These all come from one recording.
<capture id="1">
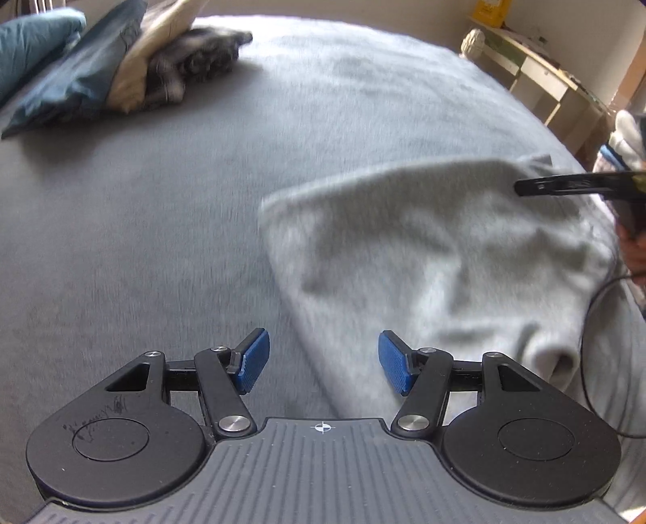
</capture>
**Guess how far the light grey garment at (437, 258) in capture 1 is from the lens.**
Approx. 8.7in

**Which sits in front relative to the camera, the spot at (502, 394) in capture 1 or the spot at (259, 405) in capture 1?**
The spot at (502, 394) in capture 1

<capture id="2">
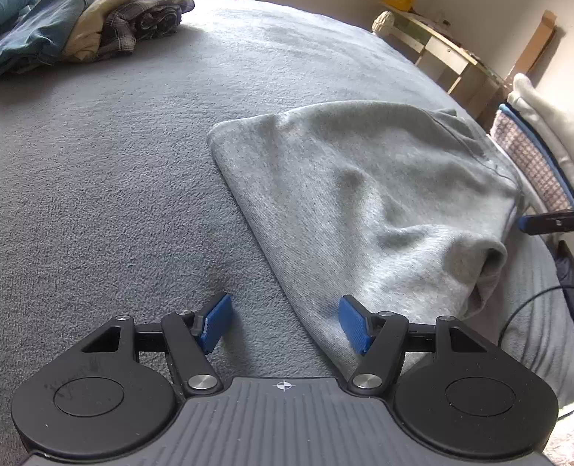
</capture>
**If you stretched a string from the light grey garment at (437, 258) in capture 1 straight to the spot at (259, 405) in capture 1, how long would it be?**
Approx. 6.4in

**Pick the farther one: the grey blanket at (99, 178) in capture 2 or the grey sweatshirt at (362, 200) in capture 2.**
The grey sweatshirt

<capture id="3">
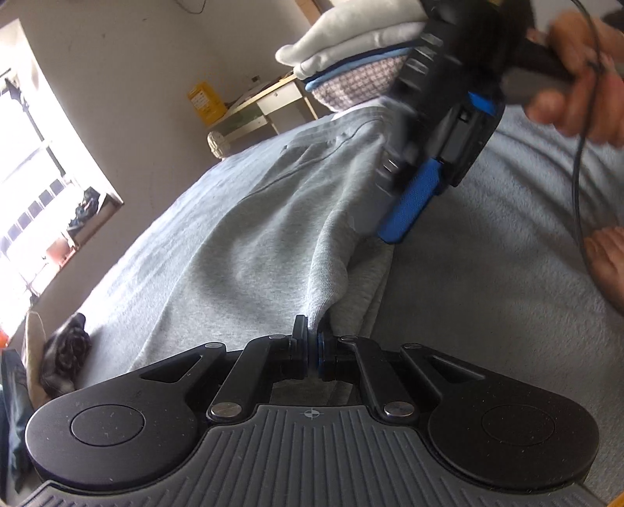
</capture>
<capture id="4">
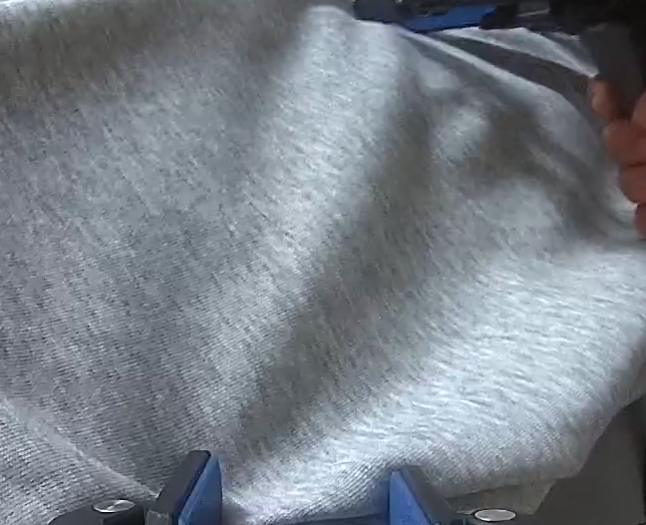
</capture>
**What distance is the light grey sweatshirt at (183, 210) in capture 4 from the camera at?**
Approx. 7.7in

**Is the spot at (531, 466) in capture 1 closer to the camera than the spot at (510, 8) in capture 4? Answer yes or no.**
Yes

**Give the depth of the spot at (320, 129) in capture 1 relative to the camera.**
Approx. 11.9in

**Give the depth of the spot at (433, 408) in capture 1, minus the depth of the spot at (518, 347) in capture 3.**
-2.4in

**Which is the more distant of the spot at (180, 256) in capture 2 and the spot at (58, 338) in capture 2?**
The spot at (180, 256) in capture 2

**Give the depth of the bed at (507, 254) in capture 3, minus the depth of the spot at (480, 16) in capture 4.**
-4.3in

